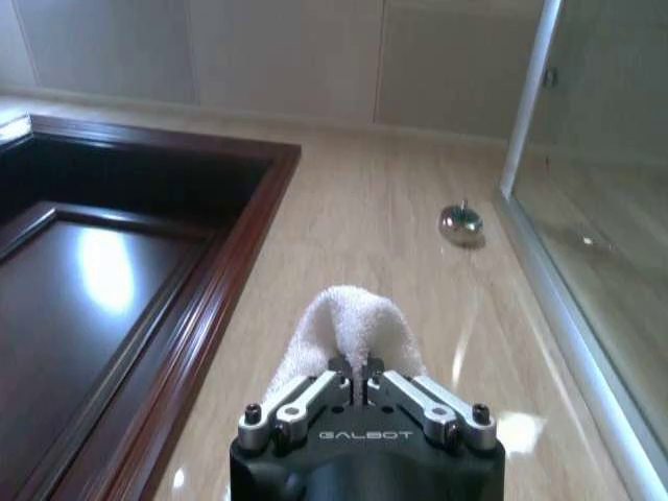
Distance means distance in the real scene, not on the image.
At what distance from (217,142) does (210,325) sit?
0.598 meters

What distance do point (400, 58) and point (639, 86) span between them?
687mm

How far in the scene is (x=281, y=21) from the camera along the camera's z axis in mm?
1060

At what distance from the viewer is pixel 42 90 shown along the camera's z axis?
1240 mm

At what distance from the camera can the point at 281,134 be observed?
3.612 feet

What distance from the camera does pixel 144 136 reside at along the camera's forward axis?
3.169 feet

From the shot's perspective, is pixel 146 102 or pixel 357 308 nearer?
pixel 357 308

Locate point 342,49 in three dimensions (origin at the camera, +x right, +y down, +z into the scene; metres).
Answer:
(0.017, -0.491, 1.072)

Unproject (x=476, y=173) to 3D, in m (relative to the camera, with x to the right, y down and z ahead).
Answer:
(0.397, -0.177, 0.967)

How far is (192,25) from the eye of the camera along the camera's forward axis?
1.093 m

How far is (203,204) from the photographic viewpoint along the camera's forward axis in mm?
961

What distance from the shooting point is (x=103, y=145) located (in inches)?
36.92

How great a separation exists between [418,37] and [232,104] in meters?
0.639

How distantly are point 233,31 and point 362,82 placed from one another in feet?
1.427

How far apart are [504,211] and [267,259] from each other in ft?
1.771

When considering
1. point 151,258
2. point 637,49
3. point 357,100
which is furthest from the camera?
point 357,100

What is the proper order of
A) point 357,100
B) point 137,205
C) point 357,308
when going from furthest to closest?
1. point 357,100
2. point 137,205
3. point 357,308

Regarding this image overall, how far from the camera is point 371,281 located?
0.606m

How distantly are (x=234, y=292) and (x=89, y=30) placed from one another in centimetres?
108.6

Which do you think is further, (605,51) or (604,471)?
(605,51)

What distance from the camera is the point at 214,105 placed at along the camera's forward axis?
1.189 metres

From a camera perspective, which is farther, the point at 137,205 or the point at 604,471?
the point at 137,205

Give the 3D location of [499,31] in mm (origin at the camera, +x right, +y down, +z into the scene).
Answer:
(476, -495, 991)
